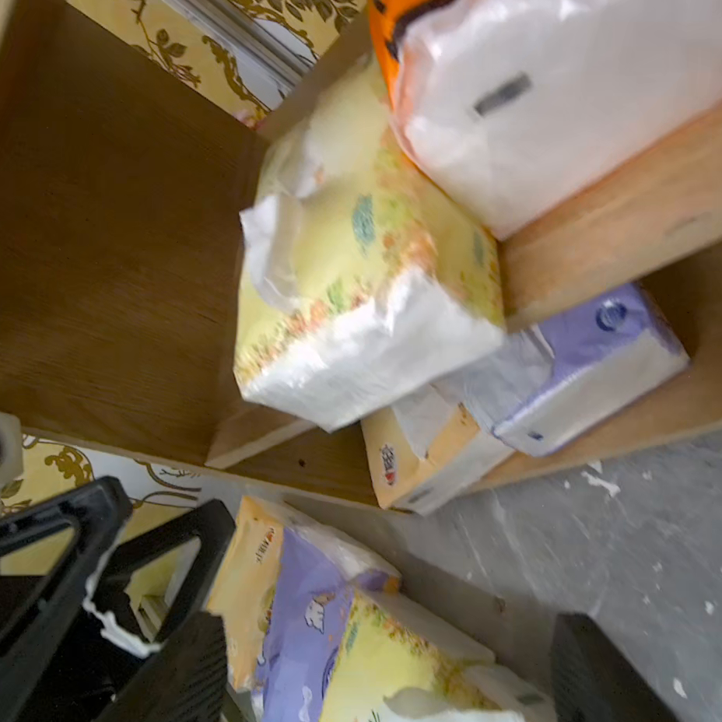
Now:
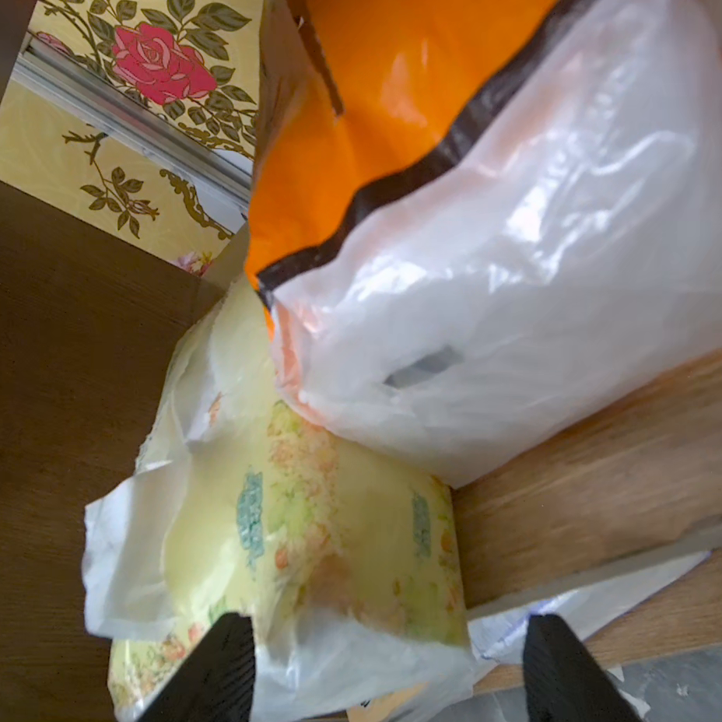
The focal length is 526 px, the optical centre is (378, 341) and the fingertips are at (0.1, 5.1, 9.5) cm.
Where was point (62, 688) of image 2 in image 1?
[157, 431]
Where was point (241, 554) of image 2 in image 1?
[355, 245]
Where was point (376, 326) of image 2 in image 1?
[479, 51]
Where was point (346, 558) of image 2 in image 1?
[432, 244]
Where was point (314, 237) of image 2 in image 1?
out of view
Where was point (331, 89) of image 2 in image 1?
out of view
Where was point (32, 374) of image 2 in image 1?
[122, 191]
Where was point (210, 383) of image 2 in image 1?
[310, 162]
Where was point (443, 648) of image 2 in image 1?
[489, 326]
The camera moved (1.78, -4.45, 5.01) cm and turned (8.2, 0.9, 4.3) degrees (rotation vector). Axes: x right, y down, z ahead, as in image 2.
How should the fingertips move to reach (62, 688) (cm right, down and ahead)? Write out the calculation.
Match in image 1: (157, 431)
Lens distortion: small, but non-square pixels can throw off triangulation
Depth ≈ 22.9 cm
Right of the camera ≈ -13.9 cm
Down from the camera ≈ 14.2 cm
From the fingertips = (right, down, depth) − fingertips = (-13.9, 14.2, 22.9) − (0.1, 5.1, 9.5) = (-14.0, 9.1, 13.4) cm
Between the fingers? no
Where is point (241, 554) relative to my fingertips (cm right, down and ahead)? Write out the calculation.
Match in image 1: (355, 245)
Lens distortion: small, but non-square pixels can throw off triangulation
Depth ≈ 11.0 cm
Right of the camera ≈ -2.9 cm
Down from the camera ≈ 4.2 cm
From the fingertips = (right, down, depth) − fingertips = (-2.9, 4.2, 11.0) − (0.1, 5.1, 9.5) = (-3.0, -0.9, 1.5) cm
Between the fingers? no
